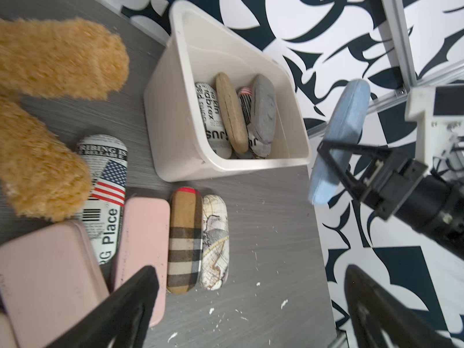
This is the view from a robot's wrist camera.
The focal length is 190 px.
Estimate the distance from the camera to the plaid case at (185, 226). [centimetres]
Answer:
32.0
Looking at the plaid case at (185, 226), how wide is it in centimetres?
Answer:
5.4
